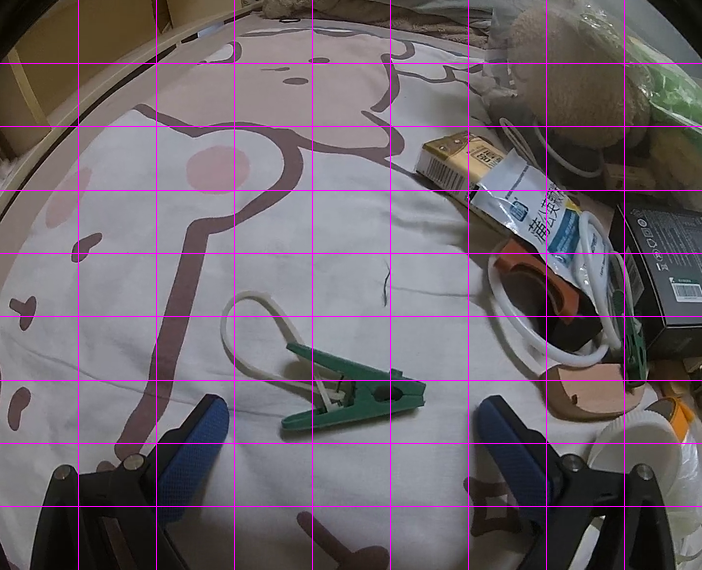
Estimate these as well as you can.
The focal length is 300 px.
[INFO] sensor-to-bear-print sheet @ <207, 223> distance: 0.14 m
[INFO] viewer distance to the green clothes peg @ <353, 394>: 0.09 m
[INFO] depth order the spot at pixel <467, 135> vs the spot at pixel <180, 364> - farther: The spot at pixel <467, 135>
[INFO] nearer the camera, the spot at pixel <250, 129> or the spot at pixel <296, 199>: The spot at pixel <296, 199>
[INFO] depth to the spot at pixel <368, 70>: 0.28 m
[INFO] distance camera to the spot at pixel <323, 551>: 0.07 m
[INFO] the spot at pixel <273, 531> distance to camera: 0.07 m
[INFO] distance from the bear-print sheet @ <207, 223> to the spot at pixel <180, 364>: 0.07 m
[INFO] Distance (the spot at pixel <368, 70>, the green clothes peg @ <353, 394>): 0.34 m
